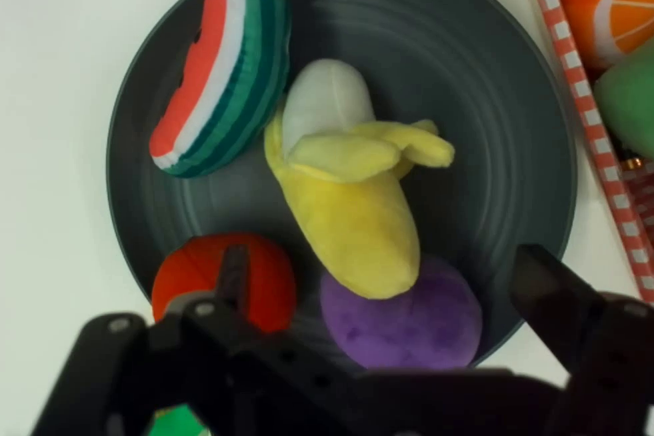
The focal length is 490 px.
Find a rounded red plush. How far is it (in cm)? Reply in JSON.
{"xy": [189, 268], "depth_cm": 26.0}
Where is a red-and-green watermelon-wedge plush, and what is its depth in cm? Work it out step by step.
Location: (225, 98)
Edges: (188, 53), (283, 86)
Size in pixels = √((283 − 188)² + (86 − 53)²) = 101 px
Real size ≈ 4.7 cm
Depth = focal length × real size / size in pixels = 490 × 4.7 / 101 = 22.8 cm
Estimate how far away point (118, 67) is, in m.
0.320
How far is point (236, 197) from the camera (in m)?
0.309
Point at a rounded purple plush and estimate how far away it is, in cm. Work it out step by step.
Location: (414, 330)
Edges: (328, 327), (479, 306)
Size in pixels = √((479 − 328)² + (327 − 306)²) = 152 px
Real size ≈ 7.8 cm
Depth = focal length × real size / size in pixels = 490 × 7.8 / 152 = 25.1 cm
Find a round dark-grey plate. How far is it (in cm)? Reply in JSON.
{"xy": [391, 15], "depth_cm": 25.3}
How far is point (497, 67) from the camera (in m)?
0.241
